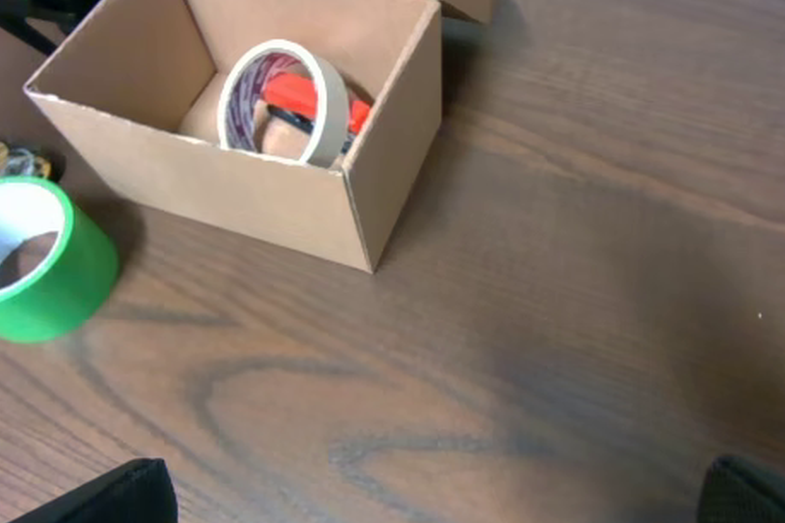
Does hugging the left side of the frame give more or less clearance from the green tape roll than hugging the right side?
Answer:
Less.
If a printed copy of the photo were rotated by 180 degrees twice, where would the box located at x=127, y=84 be, right or left?
Answer:
Left.
